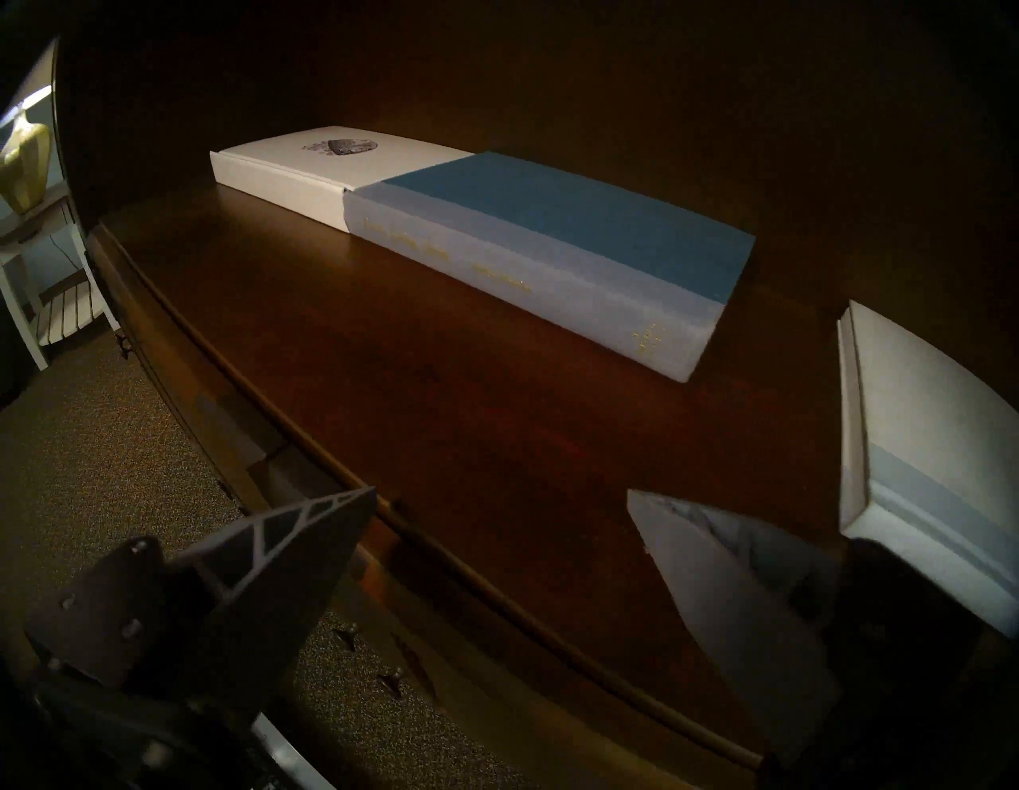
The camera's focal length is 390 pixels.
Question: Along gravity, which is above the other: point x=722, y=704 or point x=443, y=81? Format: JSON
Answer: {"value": "point x=443, y=81"}

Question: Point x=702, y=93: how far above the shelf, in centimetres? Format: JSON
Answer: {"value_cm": 10.4}

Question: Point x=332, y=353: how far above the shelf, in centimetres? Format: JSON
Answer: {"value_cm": 0.0}

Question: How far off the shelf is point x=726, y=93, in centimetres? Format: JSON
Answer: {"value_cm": 10.8}

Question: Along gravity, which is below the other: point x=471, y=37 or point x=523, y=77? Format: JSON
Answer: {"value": "point x=523, y=77"}

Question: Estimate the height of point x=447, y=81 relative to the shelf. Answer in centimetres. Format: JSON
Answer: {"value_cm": 8.2}

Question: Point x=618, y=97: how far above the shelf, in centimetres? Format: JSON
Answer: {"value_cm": 8.9}

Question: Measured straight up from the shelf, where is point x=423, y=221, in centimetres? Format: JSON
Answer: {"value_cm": 2.9}

